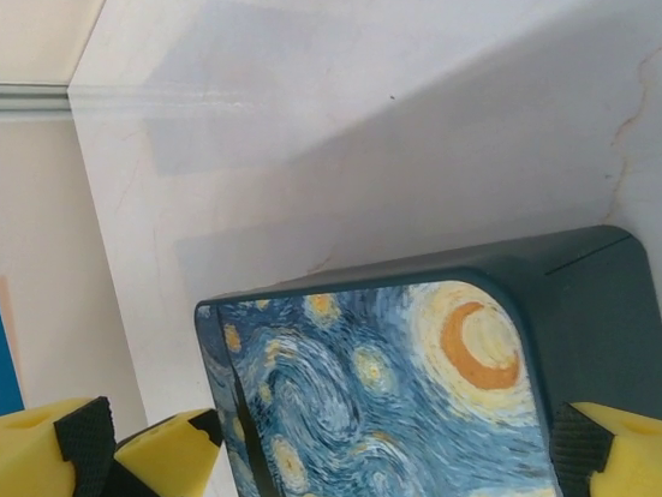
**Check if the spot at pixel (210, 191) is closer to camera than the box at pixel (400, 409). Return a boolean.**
false

